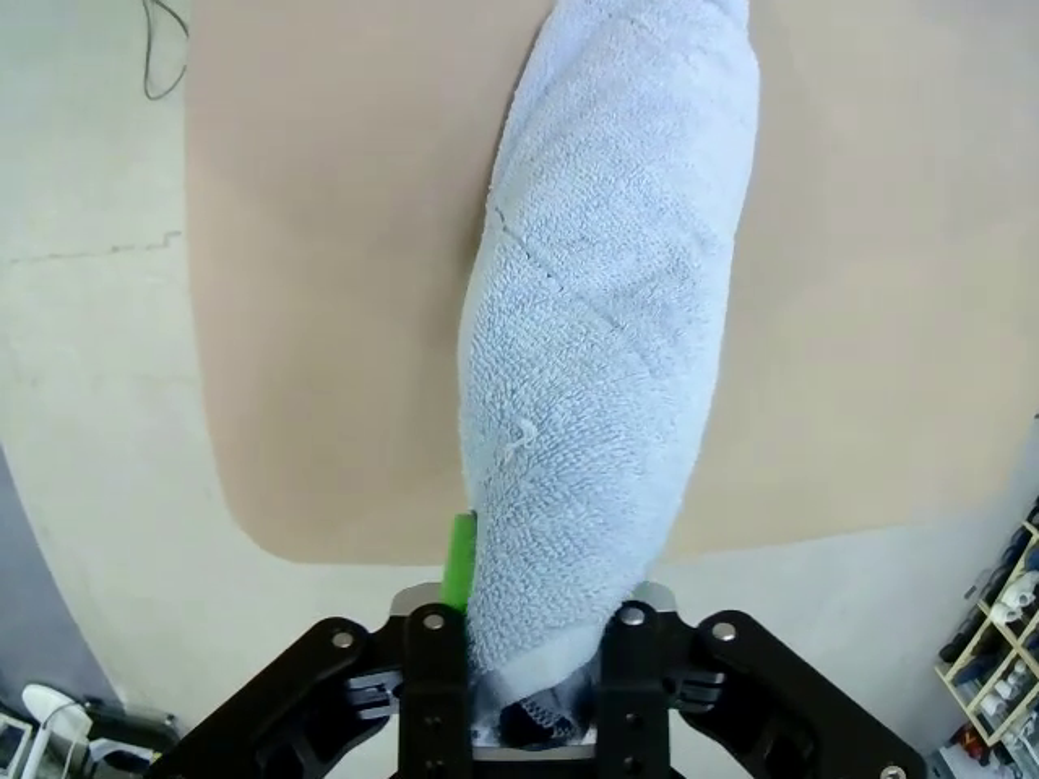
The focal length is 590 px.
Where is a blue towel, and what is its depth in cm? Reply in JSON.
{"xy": [609, 359], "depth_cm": 12.9}
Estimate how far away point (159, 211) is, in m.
0.971
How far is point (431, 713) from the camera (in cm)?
8.5
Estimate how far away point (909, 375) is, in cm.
31.2
